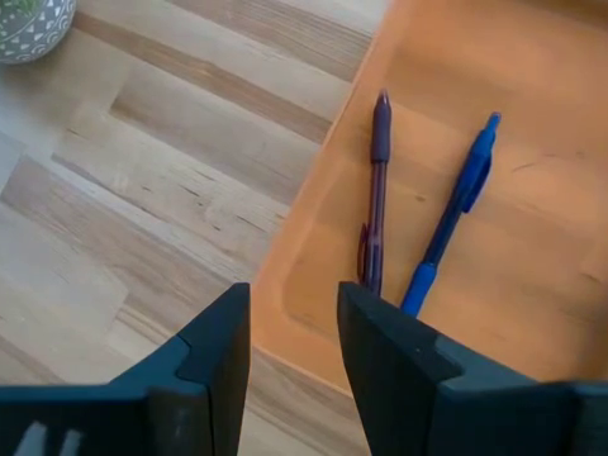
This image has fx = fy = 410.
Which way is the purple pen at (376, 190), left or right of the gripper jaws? To bring the tool in line with the purple pen at (376, 190), nudge it right.
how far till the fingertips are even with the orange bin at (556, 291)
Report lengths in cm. Along the gripper's pointing direction, the orange bin at (556, 291) lies ahead of the fingertips by 11.3 cm.
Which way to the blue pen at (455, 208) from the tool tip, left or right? To reach the blue pen at (455, 208), the hand has to go right.
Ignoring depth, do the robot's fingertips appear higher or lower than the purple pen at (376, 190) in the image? In the image, the robot's fingertips appear lower than the purple pen at (376, 190).
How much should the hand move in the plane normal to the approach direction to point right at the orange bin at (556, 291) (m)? To line the gripper up with the orange bin at (556, 291) in its own frame, it should move 0.161 m to the right and 0.061 m down.
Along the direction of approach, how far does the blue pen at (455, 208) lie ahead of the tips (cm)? Projected onto the approach axis, the distance from the fingertips to the blue pen at (455, 208) comes to 13.5 cm.
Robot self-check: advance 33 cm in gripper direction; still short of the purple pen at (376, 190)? no
